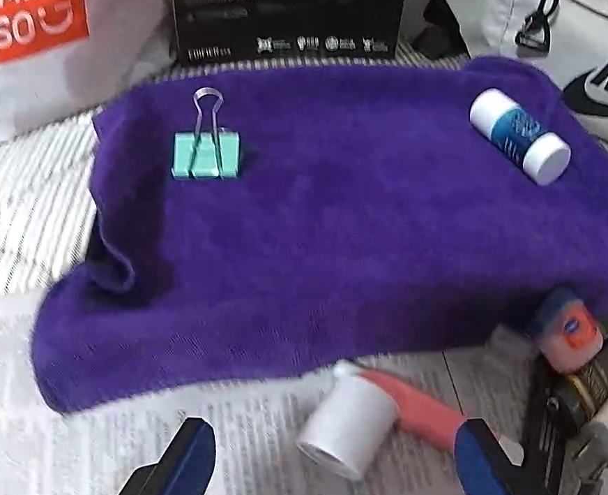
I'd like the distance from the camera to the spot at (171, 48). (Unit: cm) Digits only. 36.8
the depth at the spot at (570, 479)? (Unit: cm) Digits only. 13.8
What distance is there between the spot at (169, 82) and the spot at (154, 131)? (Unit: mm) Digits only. 44
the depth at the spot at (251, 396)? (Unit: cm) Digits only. 17.4
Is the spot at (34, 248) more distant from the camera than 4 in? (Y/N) Y.
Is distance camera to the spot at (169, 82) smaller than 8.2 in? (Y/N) N.
